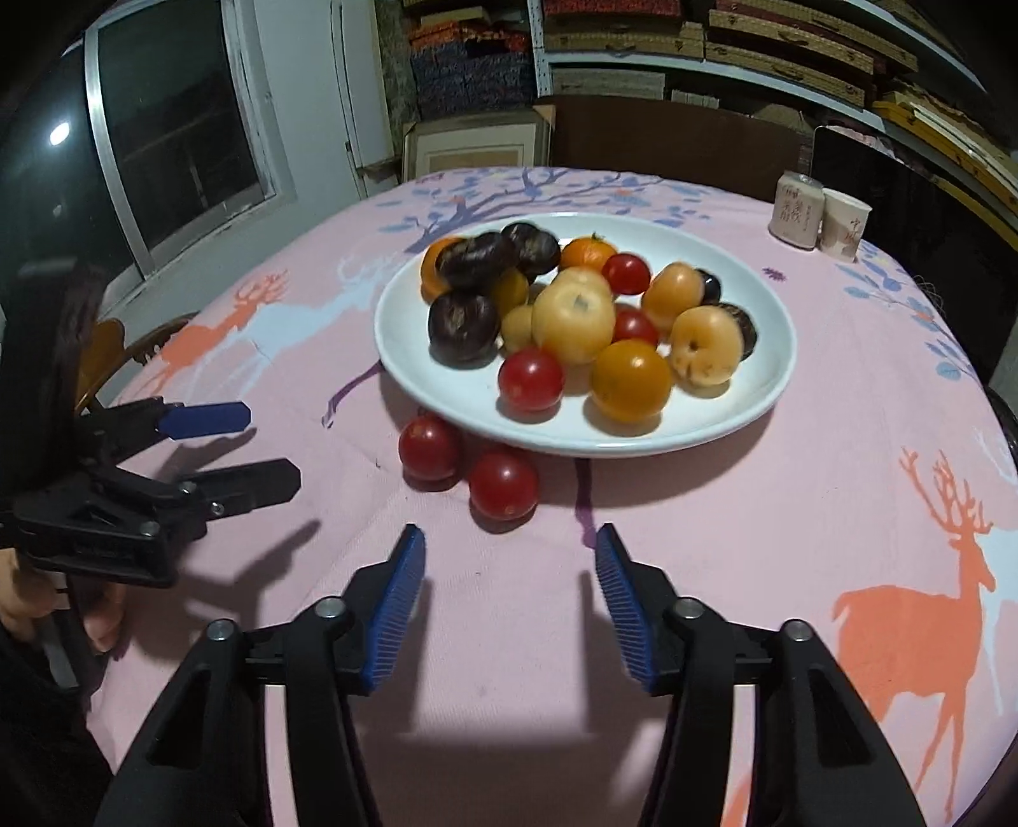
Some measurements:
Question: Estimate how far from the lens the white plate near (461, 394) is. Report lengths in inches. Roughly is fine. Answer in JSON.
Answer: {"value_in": 8}

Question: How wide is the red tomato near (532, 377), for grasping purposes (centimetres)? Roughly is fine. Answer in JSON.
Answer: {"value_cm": 3}

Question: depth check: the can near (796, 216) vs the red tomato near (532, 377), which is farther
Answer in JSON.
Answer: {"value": "can"}

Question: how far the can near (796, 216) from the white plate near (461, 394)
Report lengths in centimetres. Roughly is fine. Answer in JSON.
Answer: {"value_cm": 45}

